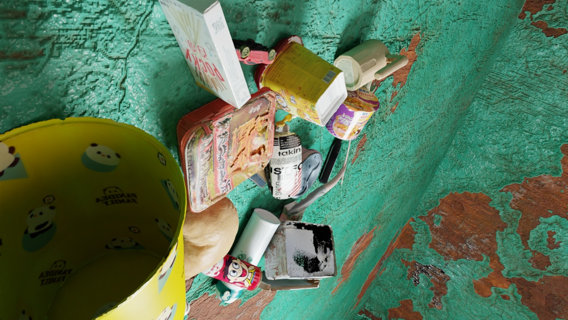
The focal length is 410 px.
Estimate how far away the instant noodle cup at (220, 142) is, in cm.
63.4
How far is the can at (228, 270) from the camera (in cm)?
84.7
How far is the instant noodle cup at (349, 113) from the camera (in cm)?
93.4
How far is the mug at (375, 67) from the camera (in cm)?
86.1
